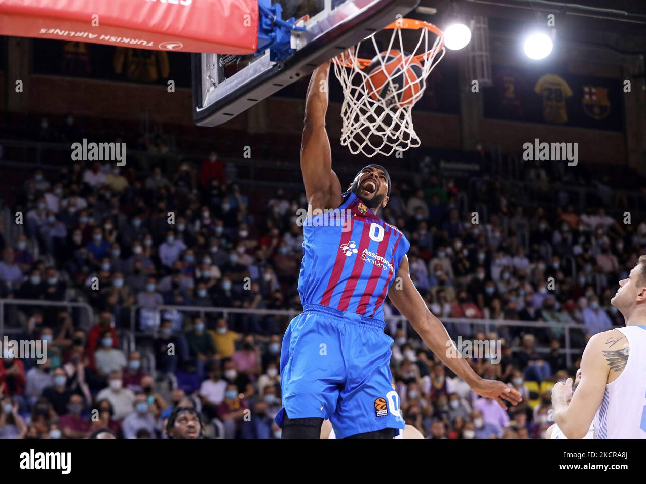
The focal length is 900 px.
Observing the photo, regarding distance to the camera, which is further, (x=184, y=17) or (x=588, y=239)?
(x=588, y=239)

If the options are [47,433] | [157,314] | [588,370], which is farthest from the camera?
[157,314]

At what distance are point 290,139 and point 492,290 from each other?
19.7 ft

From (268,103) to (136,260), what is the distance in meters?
7.24

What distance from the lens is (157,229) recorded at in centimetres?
1357

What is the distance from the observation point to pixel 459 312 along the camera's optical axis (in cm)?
1404

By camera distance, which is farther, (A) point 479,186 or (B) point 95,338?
(A) point 479,186

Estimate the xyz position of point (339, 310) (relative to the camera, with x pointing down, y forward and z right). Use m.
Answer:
(0.36, 4.74, 0.09)

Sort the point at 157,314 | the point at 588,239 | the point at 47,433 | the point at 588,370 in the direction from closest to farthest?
the point at 588,370 → the point at 47,433 → the point at 157,314 → the point at 588,239

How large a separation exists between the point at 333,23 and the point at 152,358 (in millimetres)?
7479

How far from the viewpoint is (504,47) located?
20.4 metres

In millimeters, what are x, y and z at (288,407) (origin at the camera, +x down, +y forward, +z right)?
(822, 4457, -174)

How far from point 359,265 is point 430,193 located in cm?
1250

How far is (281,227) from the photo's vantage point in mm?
14930

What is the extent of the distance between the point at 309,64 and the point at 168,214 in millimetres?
9291

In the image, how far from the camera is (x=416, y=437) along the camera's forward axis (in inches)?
234

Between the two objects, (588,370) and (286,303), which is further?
(286,303)

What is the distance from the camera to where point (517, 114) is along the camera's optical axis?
20887 mm

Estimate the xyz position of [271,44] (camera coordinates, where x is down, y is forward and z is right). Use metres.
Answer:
(-1.07, 4.87, -0.28)

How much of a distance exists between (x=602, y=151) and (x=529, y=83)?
8.32 feet

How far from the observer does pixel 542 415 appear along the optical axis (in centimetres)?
1191

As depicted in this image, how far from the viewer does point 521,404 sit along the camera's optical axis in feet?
38.1

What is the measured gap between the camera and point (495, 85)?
20.6 m
